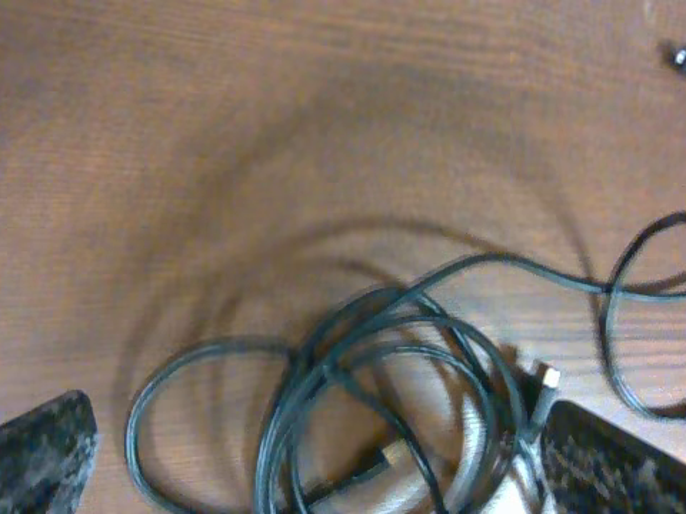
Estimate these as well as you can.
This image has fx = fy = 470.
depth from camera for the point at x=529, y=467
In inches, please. 10.3 inches
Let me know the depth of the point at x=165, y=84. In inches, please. 7.6 inches
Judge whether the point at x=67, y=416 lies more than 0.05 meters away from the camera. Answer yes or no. Yes
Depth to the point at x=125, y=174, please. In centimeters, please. 18.8 centimeters
